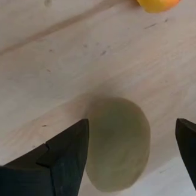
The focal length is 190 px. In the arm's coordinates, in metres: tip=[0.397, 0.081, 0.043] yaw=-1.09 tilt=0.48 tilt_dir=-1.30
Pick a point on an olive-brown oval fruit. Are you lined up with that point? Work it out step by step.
Olive-brown oval fruit: pixel (118, 142)
Going straight down, the gripper lands at: (100, 94)
Gap right in the picture ≈ 0.000 m
Gap up in the picture ≈ -0.025 m
Picture right, in the arm's axes = (cos(yaw), sin(yaw)) = (cos(-1.09), sin(-1.09)) = (0.462, -0.887)
Picture up, in the arm's axes = (-sin(yaw), cos(yaw)) = (0.887, 0.462)
Move = gap right × picture right + gap up × picture up = 0.000 × (0.462, -0.887) + (-0.025) × (0.887, 0.462) = (-0.022, -0.012) m
Goal = tip + move = (0.397, 0.081) + (-0.022, -0.012) = (0.375, 0.069) m
Distance to move = √((-0.022)² + (-0.012)²) = 0.025 m
Lined up (within 0.02 m)? 0.025 ≥ 0.02, so no
